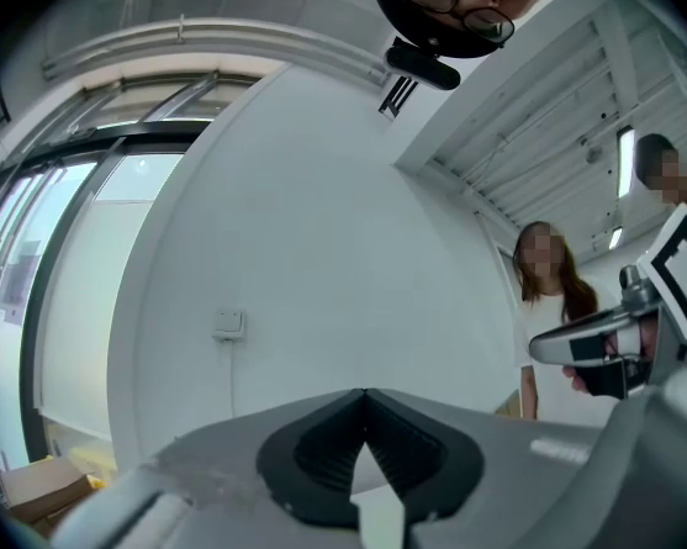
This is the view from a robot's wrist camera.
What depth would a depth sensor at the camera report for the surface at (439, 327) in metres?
0.771 m.
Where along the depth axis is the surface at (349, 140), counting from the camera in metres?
1.169 m.
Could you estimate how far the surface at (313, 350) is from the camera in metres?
0.536 m.
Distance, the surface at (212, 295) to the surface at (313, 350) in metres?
0.346 m.
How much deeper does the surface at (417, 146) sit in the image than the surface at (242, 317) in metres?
0.611 m.
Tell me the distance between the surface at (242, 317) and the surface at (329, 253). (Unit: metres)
0.380 m.
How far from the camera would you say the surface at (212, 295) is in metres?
0.494 m.
